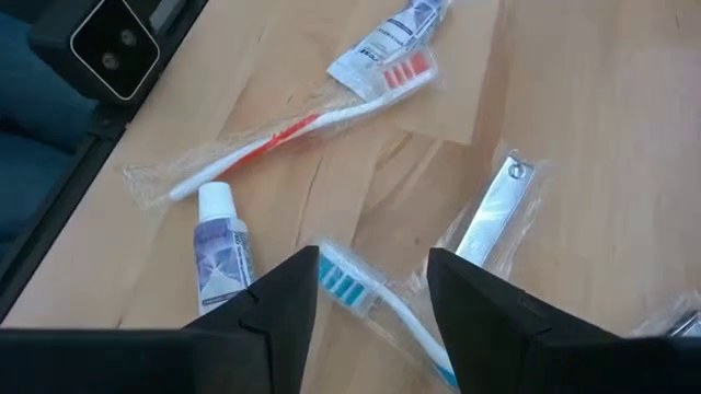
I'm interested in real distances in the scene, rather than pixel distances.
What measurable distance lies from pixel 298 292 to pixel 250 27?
0.706ft

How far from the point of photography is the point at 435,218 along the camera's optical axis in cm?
17.8

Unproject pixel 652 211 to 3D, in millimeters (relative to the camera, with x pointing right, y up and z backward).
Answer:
(150, -6, -174)

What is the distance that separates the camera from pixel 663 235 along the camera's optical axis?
6.66 inches

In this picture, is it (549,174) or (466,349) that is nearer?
(466,349)

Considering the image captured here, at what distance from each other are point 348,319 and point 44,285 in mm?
152

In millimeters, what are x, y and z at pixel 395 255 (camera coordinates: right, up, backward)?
(23, -27, -172)

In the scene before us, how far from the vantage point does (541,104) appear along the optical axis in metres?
0.20

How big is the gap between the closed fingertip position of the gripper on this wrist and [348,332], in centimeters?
6.6

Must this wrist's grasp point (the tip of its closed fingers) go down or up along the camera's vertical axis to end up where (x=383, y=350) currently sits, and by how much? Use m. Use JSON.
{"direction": "down", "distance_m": 0.048}

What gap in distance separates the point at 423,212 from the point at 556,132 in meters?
0.09

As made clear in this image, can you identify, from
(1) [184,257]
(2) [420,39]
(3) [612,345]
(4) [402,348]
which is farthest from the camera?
(2) [420,39]

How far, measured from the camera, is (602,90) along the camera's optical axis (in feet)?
0.67

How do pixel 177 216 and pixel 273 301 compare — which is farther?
pixel 177 216

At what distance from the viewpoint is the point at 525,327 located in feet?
0.20

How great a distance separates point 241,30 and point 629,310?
0.27m

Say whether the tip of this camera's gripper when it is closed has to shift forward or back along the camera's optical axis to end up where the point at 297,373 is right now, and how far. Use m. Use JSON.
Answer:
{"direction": "back", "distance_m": 0.029}

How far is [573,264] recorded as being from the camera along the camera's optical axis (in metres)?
0.17

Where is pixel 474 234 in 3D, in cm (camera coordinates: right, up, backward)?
(6.1, -1.7, -16.9)

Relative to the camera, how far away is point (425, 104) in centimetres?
20.5

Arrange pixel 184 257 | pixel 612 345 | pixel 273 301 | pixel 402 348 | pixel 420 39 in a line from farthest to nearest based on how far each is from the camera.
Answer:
pixel 420 39 → pixel 184 257 → pixel 402 348 → pixel 273 301 → pixel 612 345

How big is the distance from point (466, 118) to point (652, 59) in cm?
12.1

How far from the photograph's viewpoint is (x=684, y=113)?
195 mm

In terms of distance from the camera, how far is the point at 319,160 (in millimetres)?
195

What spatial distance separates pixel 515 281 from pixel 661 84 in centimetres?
15.0

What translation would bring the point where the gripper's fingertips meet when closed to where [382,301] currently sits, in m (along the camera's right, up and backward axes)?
(0.005, -0.027, -0.050)

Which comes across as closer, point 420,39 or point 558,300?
point 558,300
